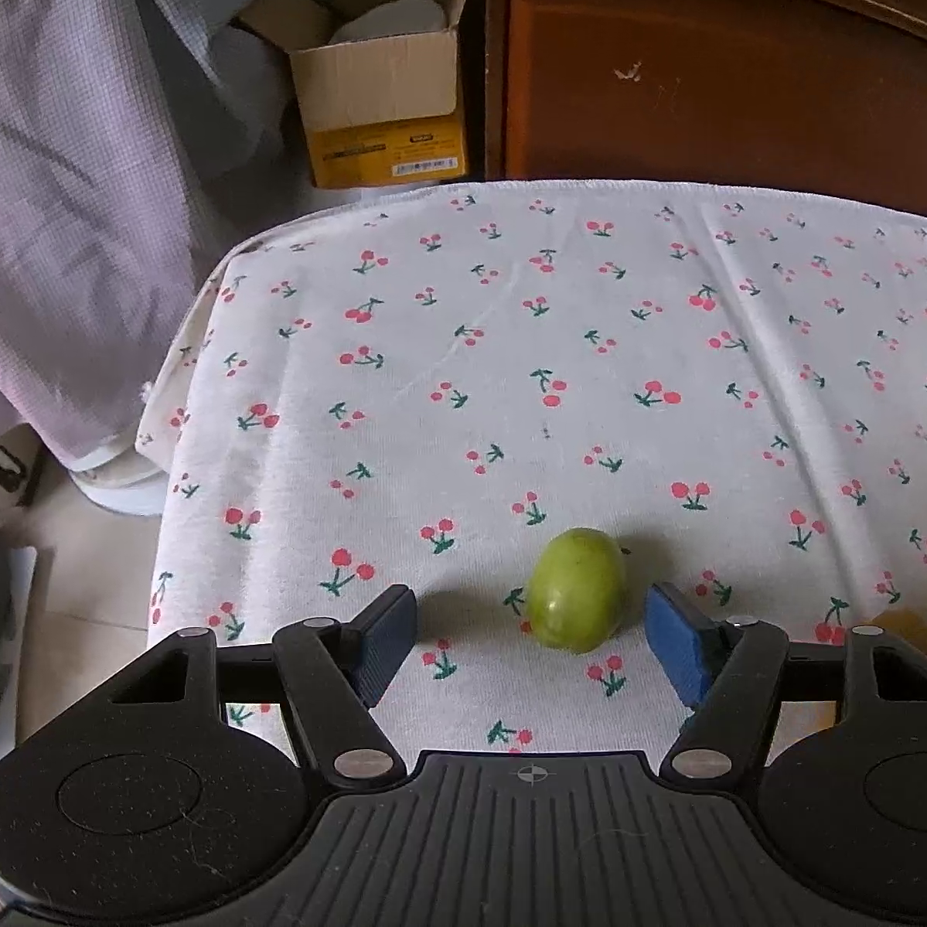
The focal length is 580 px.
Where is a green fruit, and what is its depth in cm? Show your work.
Position in the image: (577, 589)
Endpoints: (563, 651), (592, 529)
Span in the image = √((592 - 563)² + (651 - 529)²) = 125 px
Physical span ≈ 3.5 cm
Distance = focal length · physical span / span in the image = 580 · 3.5 / 125 = 16.2 cm
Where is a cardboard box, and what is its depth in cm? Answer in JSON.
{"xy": [380, 100], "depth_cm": 35.5}
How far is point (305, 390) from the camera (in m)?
0.208
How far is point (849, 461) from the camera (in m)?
0.203
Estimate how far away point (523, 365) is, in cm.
22.2
